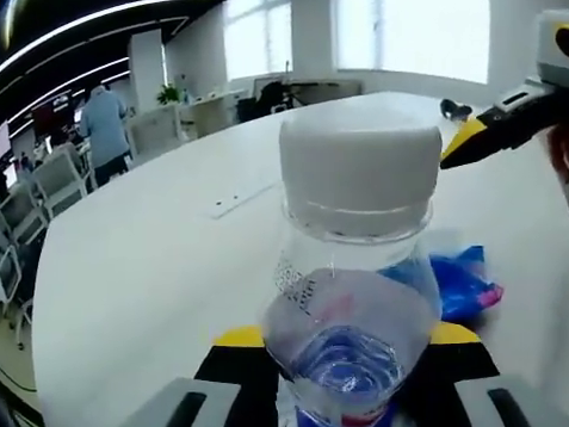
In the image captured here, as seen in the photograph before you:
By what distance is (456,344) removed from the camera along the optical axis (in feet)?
0.216

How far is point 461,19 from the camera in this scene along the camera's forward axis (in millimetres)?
1335

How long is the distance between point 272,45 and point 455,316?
387.8 cm

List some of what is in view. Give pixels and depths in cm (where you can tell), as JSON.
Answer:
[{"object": "white tabletop", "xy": [159, 270], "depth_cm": 33.1}, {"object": "blue plastic packet", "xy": [459, 283], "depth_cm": 18.6}, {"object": "white cap", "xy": [359, 168]}]

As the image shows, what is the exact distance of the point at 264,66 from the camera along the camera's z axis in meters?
3.371

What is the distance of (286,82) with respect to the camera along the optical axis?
9.050 feet

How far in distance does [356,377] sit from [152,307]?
0.955 feet

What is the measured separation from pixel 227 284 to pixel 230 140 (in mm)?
661

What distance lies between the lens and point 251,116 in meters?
2.656

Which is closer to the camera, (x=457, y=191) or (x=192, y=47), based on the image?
(x=457, y=191)

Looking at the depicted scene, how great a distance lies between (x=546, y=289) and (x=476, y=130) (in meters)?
0.240

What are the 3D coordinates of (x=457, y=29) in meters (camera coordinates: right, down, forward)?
(1.428, -1.715, 1.413)

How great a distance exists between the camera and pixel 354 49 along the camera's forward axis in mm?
2293

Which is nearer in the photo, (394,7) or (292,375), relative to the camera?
(292,375)

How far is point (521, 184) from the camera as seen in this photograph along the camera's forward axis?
37.4 cm

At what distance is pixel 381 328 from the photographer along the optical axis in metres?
0.067

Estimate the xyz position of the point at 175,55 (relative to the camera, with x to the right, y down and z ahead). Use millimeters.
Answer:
(-3001, -3914, 5097)

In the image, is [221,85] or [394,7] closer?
[394,7]
